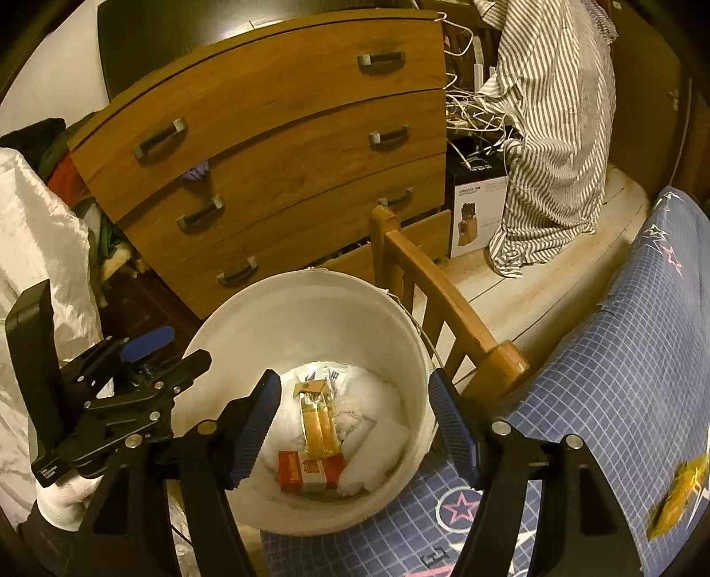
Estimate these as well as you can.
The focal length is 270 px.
What's the depth of pixel (x=282, y=368) in this frame? -> 14.1 inches.
how much further is pixel (x=458, y=355) than pixel (x=246, y=504) from the cam -> 3.0 inches.
For this image, determine the depth of pixel (x=221, y=206). -> 17.5 inches.
Quick one: depth of pixel (x=469, y=347)? -> 8.7 inches.
